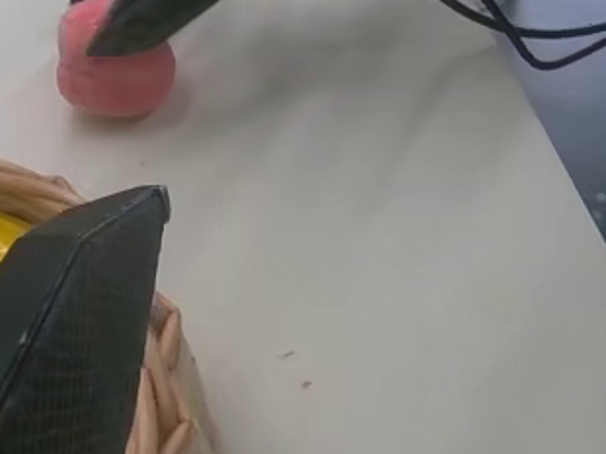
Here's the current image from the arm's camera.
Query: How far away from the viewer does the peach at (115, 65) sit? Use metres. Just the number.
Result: 0.361
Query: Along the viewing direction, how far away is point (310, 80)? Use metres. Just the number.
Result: 0.404
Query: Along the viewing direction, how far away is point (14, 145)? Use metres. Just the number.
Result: 0.397
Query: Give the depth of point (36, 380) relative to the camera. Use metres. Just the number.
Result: 0.065
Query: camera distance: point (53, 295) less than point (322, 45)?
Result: Yep.
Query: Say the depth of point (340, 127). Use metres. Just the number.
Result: 0.382
